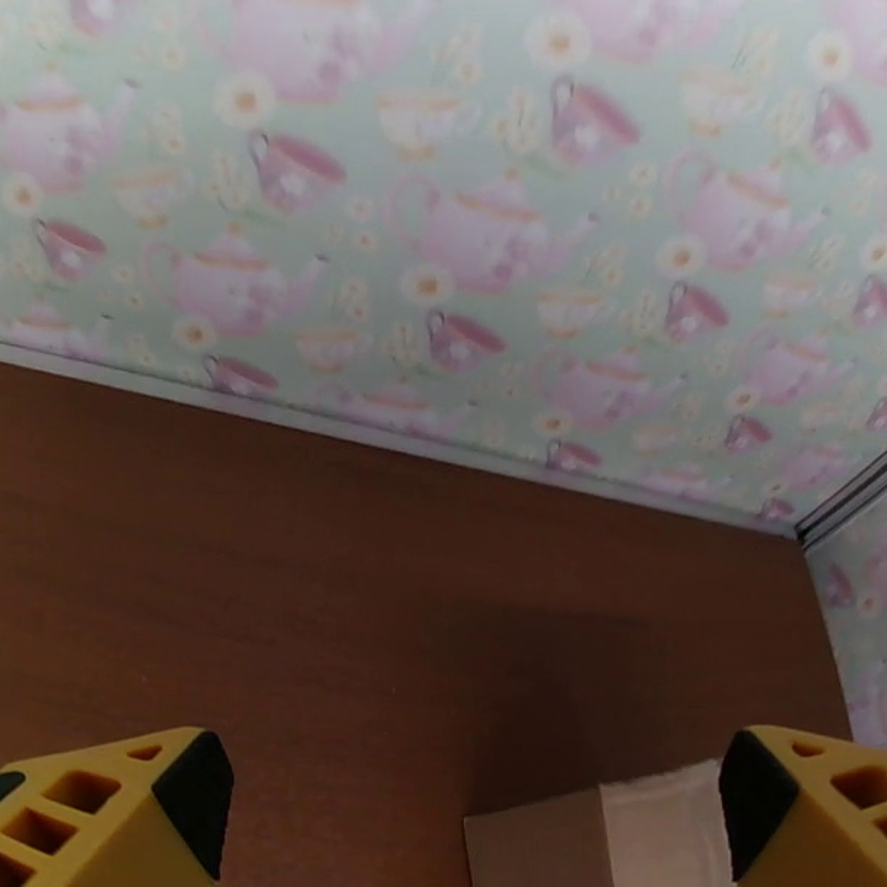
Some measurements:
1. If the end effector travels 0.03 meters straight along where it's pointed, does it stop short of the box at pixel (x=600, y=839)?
Yes
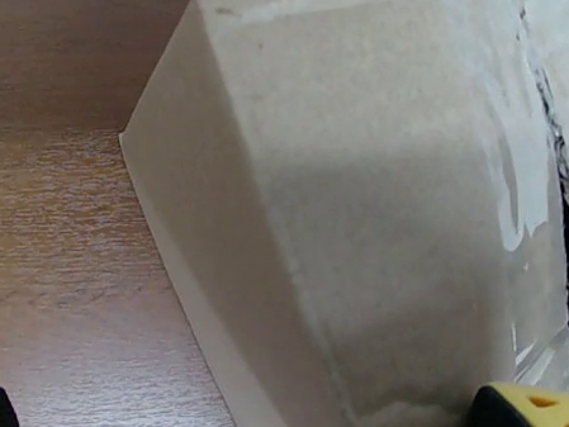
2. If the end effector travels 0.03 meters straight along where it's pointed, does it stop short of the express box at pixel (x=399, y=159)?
No
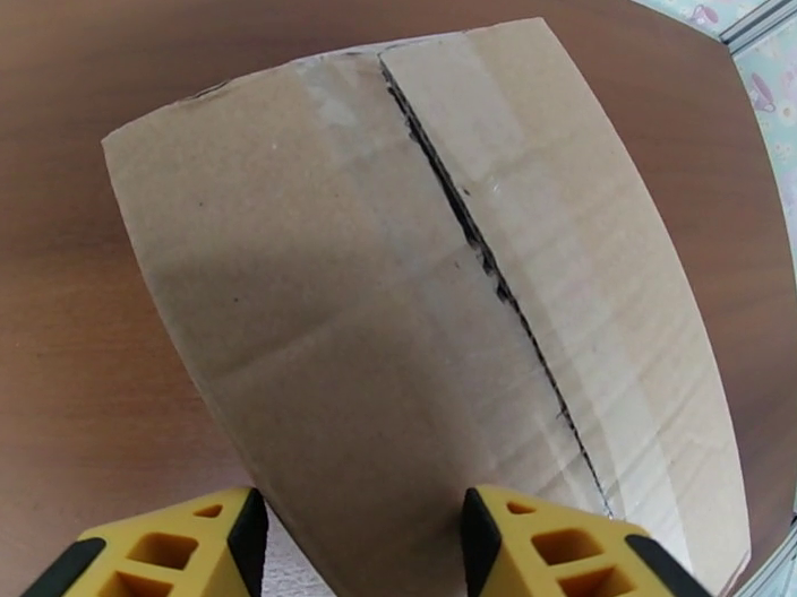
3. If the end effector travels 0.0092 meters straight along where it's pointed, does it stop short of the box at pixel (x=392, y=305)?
Yes
